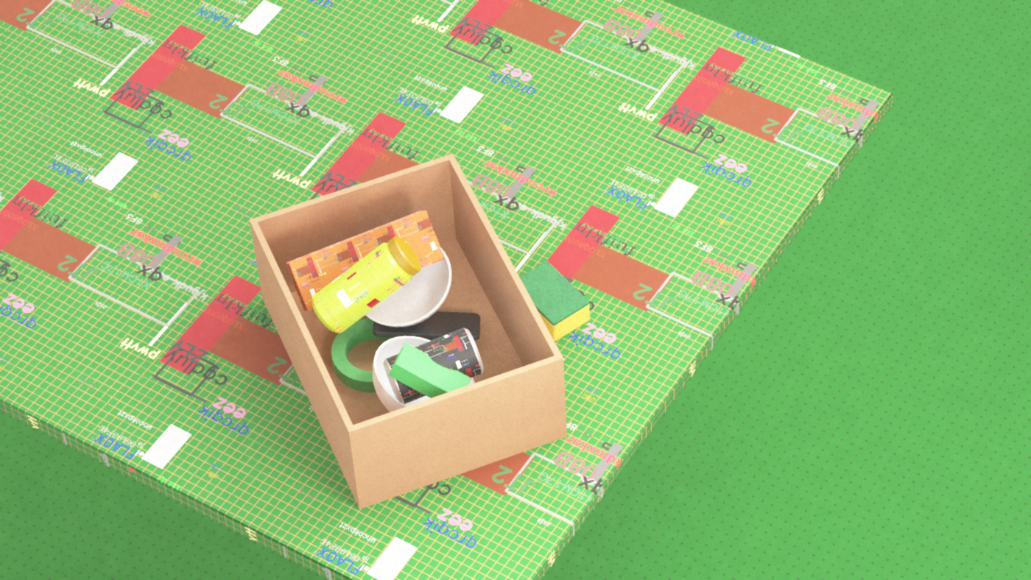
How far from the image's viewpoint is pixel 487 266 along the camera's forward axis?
406.1 centimetres

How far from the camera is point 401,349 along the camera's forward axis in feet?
12.743

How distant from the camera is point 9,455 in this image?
5129 millimetres

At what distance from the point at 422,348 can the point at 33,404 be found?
0.565 m

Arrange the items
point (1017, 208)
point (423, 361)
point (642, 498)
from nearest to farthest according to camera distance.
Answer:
point (423, 361) < point (642, 498) < point (1017, 208)

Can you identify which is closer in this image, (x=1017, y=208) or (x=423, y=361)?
(x=423, y=361)

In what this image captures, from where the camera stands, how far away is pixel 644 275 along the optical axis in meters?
4.150

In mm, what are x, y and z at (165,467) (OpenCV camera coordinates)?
(-474, 241, 3966)

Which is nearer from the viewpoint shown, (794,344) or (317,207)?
(317,207)

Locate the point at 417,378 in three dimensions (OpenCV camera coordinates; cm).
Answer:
(-13.0, 11.7, 386.5)

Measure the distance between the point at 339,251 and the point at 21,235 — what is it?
0.548 metres

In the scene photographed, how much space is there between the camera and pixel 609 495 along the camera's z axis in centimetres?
502.1

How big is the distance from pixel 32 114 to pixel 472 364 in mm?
913

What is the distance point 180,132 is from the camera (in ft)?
14.325

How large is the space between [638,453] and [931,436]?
1.669ft

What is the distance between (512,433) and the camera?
392.0 centimetres

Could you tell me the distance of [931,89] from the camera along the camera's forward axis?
18.391 ft
